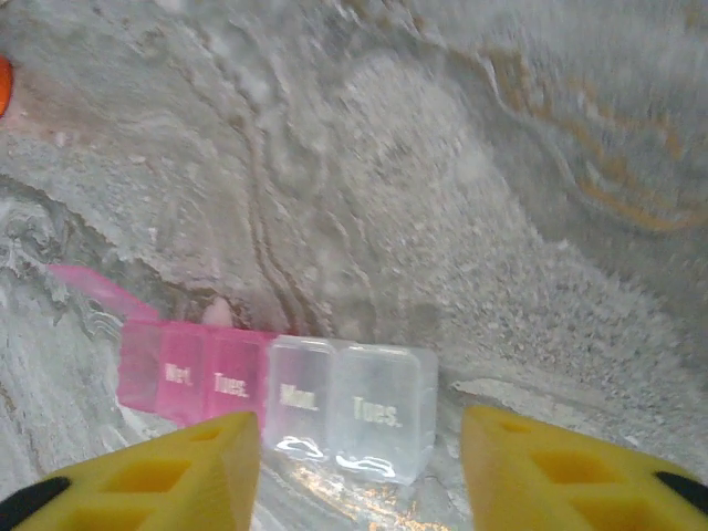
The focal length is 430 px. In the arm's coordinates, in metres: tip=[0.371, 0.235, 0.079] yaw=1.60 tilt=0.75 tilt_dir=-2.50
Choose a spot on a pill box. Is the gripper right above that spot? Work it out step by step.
Pill box: at (282, 398)
Spot straight below the gripper: (421, 403)
Error right in the picture ≈ -0.050 m
Error up in the picture ≈ -0.002 m
Picture right, in the arm's axes = (cos(yaw), sin(yaw)) = (cos(1.60), sin(1.60)) = (-0.029, 1.000)
Picture up, in the arm's axes = (-sin(yaw), cos(yaw)) = (-1.000, -0.029)
Move = error right × picture right + error up × picture up = -0.050 × (-0.029, 1.000) + (-0.002) × (-1.000, -0.029) = (0.003, -0.050) m
Goal = tip + move = (0.371, 0.235) + (0.003, -0.050) = (0.374, 0.185) m
Distance to move = √(0.003² + (-0.050)²) = 0.050 m
Lined up (within 0.02 m)? 0.050 ≥ 0.02, so no
